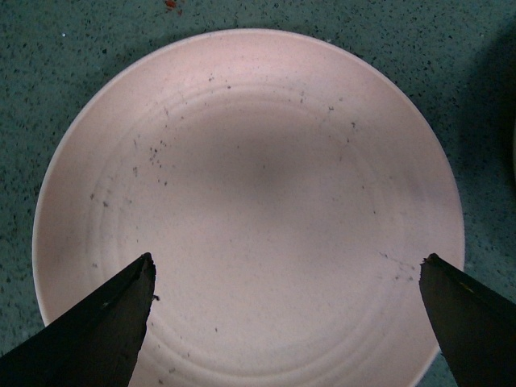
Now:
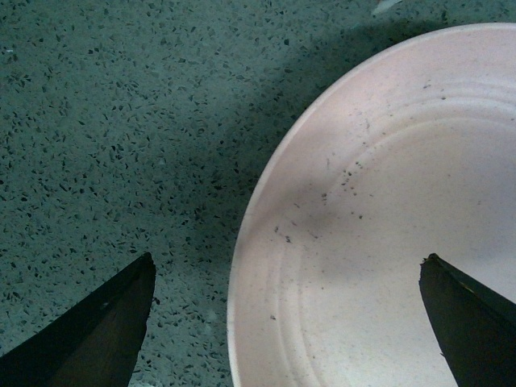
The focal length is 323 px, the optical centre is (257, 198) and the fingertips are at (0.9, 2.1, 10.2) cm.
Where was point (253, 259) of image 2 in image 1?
[66, 218]
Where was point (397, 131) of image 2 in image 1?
[194, 115]
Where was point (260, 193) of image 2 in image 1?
[65, 166]
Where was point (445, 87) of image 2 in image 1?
[228, 78]
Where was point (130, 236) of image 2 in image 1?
out of view
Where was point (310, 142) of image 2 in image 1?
[110, 126]
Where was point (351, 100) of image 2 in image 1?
[142, 92]
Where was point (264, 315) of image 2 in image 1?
[84, 263]
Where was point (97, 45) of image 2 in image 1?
out of view
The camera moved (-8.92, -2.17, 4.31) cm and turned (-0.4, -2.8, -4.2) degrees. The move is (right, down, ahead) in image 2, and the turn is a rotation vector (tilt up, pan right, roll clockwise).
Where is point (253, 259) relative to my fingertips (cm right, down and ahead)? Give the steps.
Match in image 1: (66, 218)
Lens distortion: small
Without the rotation = (66, 218) rotated by (0.4, 2.8, 4.2) degrees = (86, 202)
Shift in x = 86 − 253 = -167 px
Pixels from centre = 86 − 257 = -171 px
Depth = (focal length × move right − pixels from centre × move ahead) / shift = (323 × (-8.92) − (-171) × 4.31) / (-167) = (-2881.16 − (-737.01)) / (-167) = -2144.15 / (-167) = 12.8 cm
Right of the camera = (x − centre x) × depth / focal length = (253 − 257) × 12.8 / 323 = -0.2 cm
Down from the camera = (y − centre y) × depth / focal length = (259 − 198) × 12.8 / 323 = 2.4 cm
Offset = (right, down, depth) − fingertips = (-0.2, 2.4, 12.8) − (0.9, 2.1, 10.2) = (-1.1, 0.3, 2.6) cm
Between the fingers? no
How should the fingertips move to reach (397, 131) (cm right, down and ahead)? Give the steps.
Match in image 1: (194, 115)
Lens distortion: small
Without the rotation = (194, 115) rotated by (0.4, 2.8, 4.2) degrees = (216, 109)
Shift in x = 216 − 397 = -181 px
Pixels from centre = 216 − 257 = -41 px
Depth = (focal length × move right − pixels from centre × move ahead) / shift = (323 × (-8.92) − (-41) × 4.31) / (-181) = (-2881.16 − (-176.71)) / (-181) = -2704.45 / (-181) = 14.9 cm
Right of the camera = (x − centre x) × depth / focal length = (397 − 257) × 14.9 / 323 = 6.5 cm
Down from the camera = (y − centre y) × depth / focal length = (131 − 198) × 14.9 / 323 = -3.1 cm
Offset = (right, down, depth) − fingertips = (6.5, -3.1, 14.9) − (0.9, 2.1, 10.2) = (5.6, -5.2, 4.7) cm
Between the fingers? no
